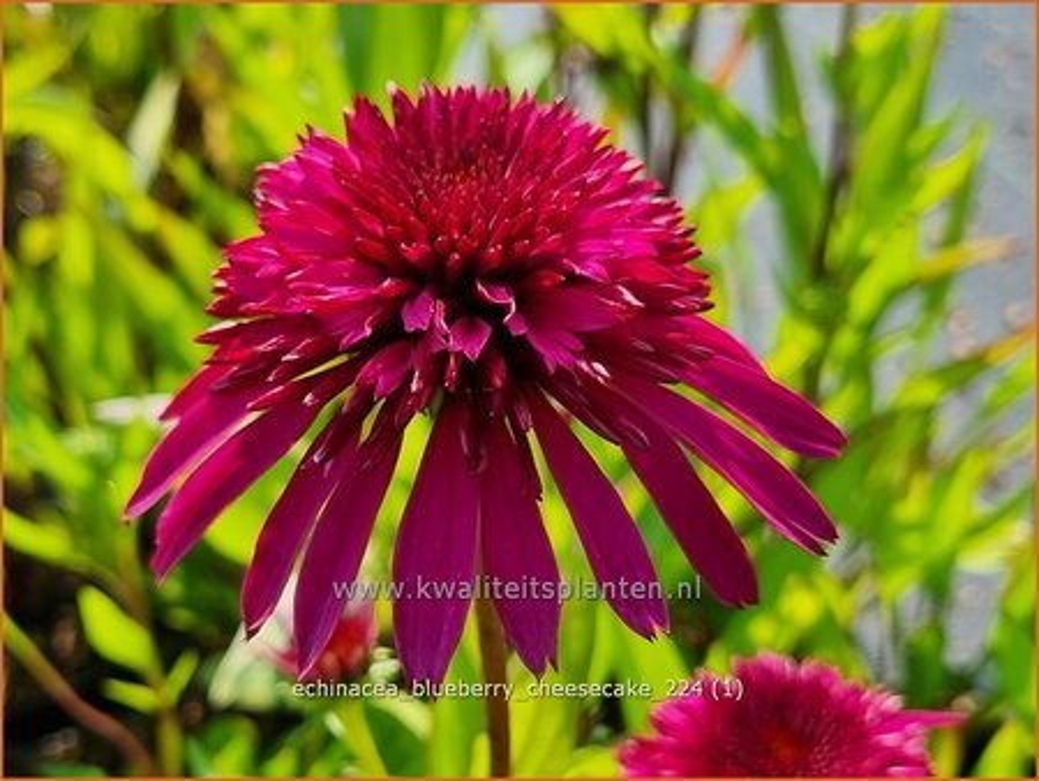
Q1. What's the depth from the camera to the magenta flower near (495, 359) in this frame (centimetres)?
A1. 28.3 cm

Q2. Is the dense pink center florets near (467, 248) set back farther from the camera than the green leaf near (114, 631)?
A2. nope

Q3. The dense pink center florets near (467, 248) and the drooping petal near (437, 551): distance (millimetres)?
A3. 37 mm

